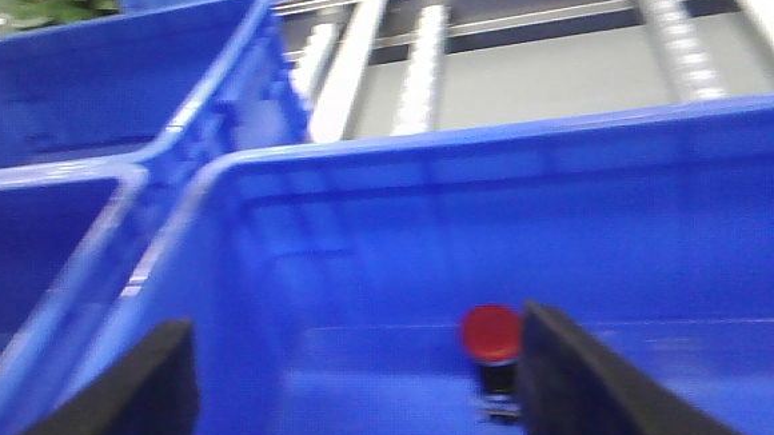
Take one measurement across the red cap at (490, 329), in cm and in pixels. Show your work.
Real span ≈ 3.4 cm
Endpoints: (490, 304), (490, 362)
Span in pixels = 362 − 304 = 58 px
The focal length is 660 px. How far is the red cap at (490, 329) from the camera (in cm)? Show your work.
Depth = focal length × real span ÷ span in pixels = 660 × 3.4 ÷ 58 = 38.7 cm
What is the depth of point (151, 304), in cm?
33.7
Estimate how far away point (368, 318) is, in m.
0.487
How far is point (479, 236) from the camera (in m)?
0.417
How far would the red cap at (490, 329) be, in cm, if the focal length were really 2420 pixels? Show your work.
Depth = focal length × real span ÷ span in pixels = 2420 × 3.4 ÷ 58 = 141.9 cm
